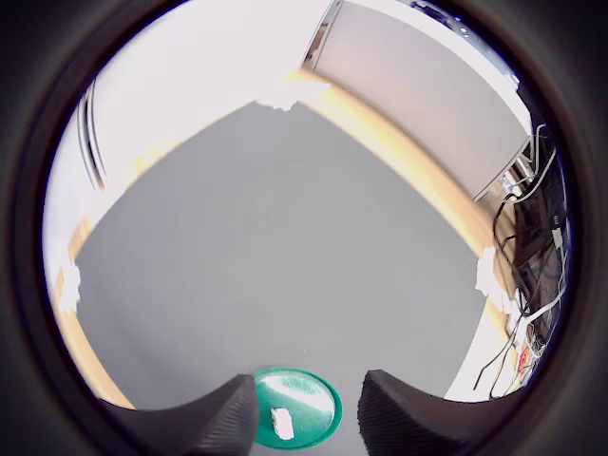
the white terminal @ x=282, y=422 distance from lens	13.8 cm
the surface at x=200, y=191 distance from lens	22.3 cm
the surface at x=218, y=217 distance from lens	21.7 cm
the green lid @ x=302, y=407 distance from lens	16.1 cm
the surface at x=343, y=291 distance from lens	21.5 cm
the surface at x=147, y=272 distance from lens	18.1 cm
